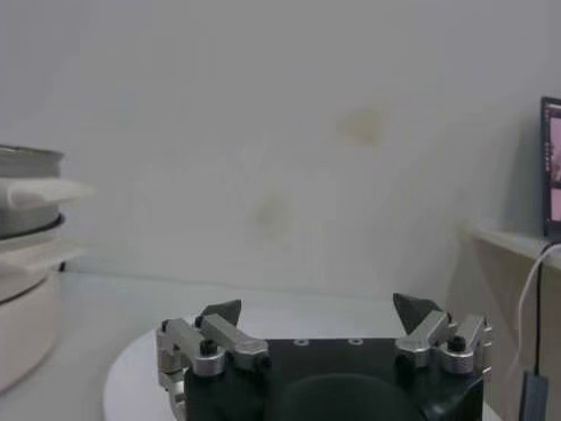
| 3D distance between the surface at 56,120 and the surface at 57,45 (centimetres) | 12.8 |
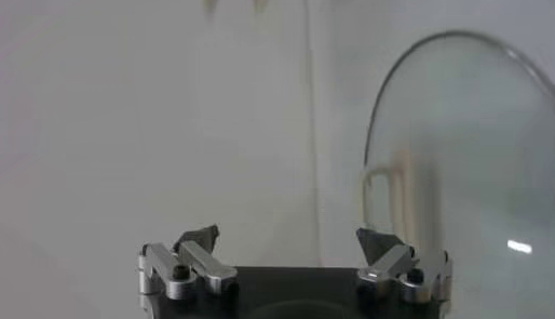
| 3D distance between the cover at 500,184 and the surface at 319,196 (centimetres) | 46.0 |
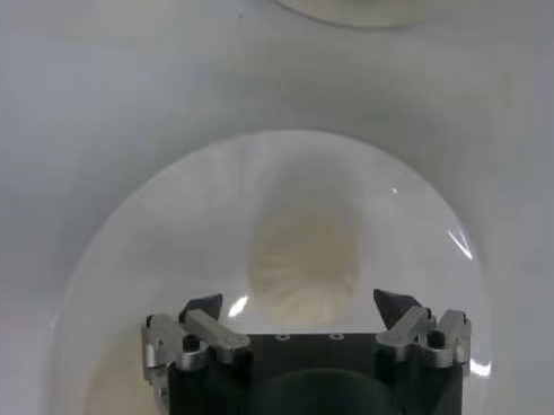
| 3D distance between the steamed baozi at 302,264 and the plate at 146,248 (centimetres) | 10.8 |
